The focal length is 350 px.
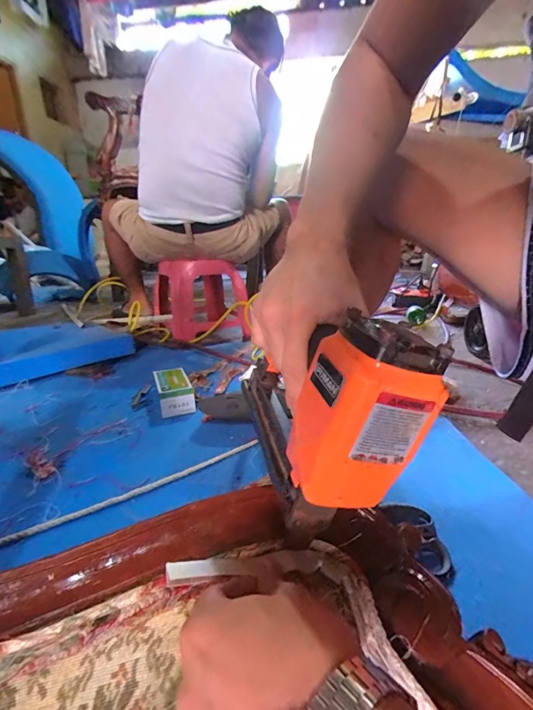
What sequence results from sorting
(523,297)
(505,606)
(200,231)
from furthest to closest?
(200,231)
(523,297)
(505,606)

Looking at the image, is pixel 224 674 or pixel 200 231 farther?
pixel 200 231

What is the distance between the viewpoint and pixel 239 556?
236mm

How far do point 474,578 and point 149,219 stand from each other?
3.389ft

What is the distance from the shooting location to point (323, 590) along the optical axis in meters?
0.229

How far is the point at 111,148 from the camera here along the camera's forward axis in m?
1.538

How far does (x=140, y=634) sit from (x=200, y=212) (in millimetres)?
1024

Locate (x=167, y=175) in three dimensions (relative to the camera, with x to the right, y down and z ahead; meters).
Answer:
(-0.289, -0.522, 1.006)

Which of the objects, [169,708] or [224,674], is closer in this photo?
[224,674]

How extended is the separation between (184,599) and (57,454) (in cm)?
41.9

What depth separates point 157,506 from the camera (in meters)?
0.443

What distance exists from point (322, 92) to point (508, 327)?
64.46 inches

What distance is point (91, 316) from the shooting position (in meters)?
1.514

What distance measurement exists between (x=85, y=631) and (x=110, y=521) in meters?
0.240

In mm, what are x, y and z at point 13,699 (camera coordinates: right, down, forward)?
(-131, 178, 178)

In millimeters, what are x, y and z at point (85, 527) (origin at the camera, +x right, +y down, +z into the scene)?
(-213, 203, 406)

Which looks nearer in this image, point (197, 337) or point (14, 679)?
point (14, 679)

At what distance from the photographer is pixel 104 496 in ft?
1.465

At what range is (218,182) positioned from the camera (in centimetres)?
103.5

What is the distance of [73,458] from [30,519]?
0.121m

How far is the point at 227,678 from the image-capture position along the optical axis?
14.1cm

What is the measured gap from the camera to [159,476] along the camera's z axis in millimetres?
484

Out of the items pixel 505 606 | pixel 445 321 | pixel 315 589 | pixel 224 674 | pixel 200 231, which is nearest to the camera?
pixel 224 674
